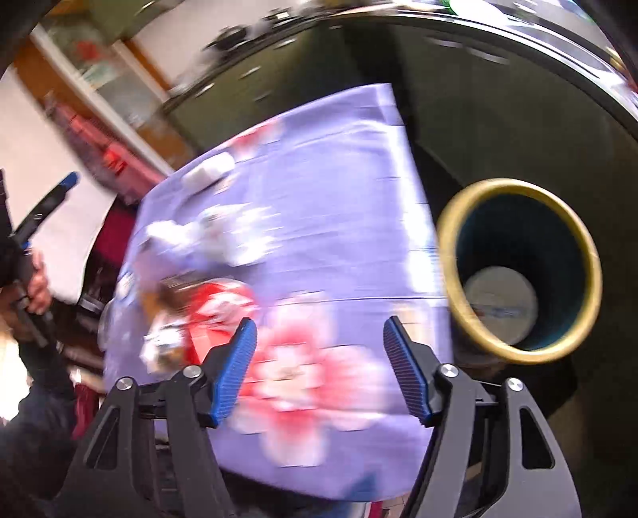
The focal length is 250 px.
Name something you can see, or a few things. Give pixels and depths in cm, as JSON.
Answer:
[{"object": "disc", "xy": [501, 305], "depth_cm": 30.3}]

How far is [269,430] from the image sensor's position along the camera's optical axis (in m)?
0.188

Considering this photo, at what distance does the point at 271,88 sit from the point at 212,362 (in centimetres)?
189.0

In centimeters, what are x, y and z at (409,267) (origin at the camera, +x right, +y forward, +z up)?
(8.3, 20.9, -0.5)

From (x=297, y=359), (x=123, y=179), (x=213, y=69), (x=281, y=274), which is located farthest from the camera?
(x=213, y=69)

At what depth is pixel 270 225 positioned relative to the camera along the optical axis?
0.306 metres

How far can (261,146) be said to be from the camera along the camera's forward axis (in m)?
0.410

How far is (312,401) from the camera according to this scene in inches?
7.45

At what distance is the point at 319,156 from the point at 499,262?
34.0cm

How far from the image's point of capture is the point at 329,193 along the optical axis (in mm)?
289

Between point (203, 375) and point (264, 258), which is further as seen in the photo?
point (264, 258)

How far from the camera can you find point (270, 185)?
0.345 metres

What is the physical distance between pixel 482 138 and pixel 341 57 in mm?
1299

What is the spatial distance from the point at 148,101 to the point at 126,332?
1.699 m

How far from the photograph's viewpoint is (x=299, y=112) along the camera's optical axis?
389 mm

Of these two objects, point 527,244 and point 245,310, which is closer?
point 245,310

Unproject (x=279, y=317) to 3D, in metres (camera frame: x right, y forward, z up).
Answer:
(-0.036, 0.241, -0.055)

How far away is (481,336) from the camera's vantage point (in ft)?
0.622
